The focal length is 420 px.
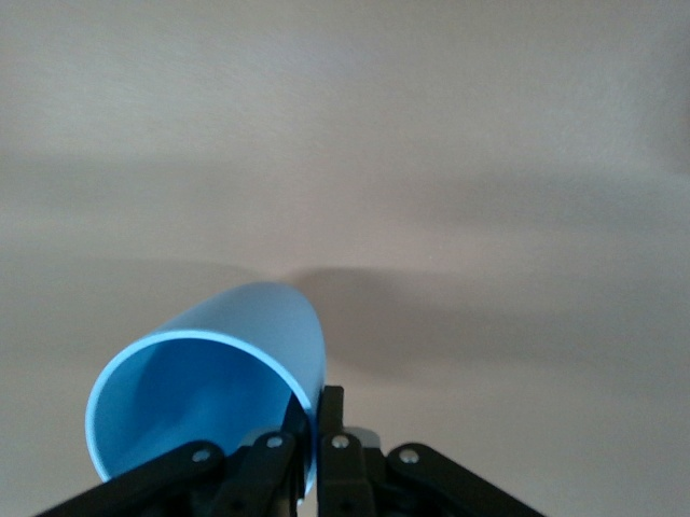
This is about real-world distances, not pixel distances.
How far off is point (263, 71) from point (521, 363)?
0.24 m

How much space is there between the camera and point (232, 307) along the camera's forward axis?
0.18 meters

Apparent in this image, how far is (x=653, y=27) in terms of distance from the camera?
0.703ft

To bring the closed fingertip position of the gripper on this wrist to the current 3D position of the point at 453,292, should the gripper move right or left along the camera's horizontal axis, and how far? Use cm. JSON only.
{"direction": "right", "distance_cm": 7.7}

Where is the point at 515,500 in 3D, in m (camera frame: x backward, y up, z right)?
(-0.095, -0.055, 0.039)

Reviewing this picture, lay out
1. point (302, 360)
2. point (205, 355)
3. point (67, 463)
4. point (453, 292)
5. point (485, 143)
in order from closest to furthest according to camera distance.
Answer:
point (302, 360)
point (205, 355)
point (485, 143)
point (453, 292)
point (67, 463)

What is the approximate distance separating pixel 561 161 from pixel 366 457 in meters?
0.20

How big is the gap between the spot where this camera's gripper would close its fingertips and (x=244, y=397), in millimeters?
69

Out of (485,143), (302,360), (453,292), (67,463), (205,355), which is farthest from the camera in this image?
(67,463)

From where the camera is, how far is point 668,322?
25.8cm

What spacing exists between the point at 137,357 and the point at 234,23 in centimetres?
18.2

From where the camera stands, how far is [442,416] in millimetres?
289

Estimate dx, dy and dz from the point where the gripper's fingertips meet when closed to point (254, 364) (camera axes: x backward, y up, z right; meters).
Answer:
(-0.073, 0.000, -0.042)

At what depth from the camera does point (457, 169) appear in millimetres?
241

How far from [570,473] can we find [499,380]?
9.4cm

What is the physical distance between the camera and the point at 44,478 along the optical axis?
33.1 centimetres

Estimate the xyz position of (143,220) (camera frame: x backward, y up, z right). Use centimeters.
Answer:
(-26.3, 2.5, -12.9)

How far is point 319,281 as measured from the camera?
26.6cm

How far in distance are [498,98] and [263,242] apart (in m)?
0.16

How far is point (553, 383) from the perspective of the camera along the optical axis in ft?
0.91

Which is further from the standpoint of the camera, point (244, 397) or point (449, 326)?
point (449, 326)

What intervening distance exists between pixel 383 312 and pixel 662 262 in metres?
0.17

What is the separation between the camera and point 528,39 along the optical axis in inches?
8.64

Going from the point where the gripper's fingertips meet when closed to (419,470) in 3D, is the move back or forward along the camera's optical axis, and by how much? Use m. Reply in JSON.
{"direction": "back", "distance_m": 0.060}

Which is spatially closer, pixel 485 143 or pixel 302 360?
pixel 302 360

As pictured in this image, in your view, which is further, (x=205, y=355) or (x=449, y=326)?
(x=449, y=326)

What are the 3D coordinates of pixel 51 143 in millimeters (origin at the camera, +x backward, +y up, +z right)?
(-253, 71, -181)
